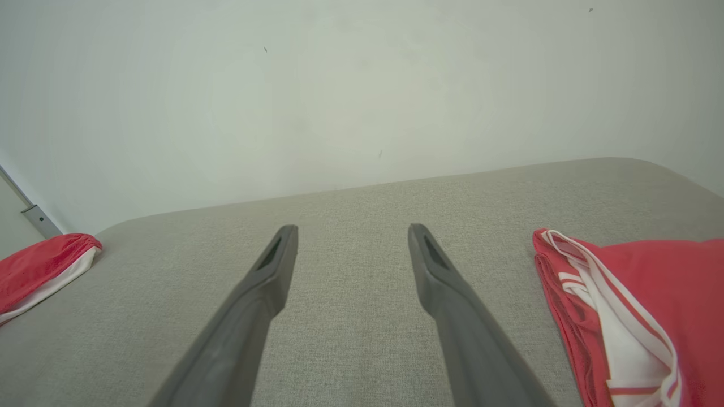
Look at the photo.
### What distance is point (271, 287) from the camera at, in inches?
3.1 inches

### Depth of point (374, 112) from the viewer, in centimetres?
54.6 centimetres

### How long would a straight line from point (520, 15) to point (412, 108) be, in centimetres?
22.5 centimetres

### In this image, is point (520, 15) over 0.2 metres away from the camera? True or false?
True

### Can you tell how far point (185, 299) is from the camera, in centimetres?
29.3 centimetres

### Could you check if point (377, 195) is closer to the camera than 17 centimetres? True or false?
False

